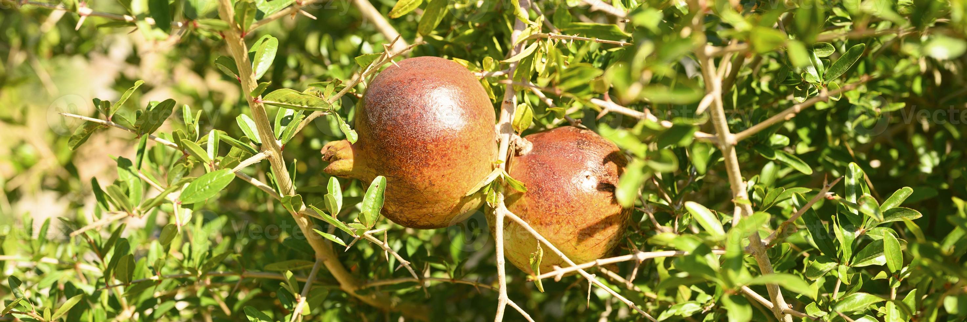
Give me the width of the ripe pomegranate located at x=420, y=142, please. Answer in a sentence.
To grasp the ripe pomegranate located at x=420, y=142, the gripper must open about 7.5 cm.
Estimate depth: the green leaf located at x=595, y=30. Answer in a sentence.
The distance from the camera to the green leaf located at x=595, y=30 is 33.8 cm.
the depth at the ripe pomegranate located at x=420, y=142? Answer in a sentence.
From where the picture was taken, the ripe pomegranate located at x=420, y=142 is about 32.4 cm away.
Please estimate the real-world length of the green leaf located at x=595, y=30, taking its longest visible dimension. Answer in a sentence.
At its longest, the green leaf located at x=595, y=30 measures roughly 3.2 cm.
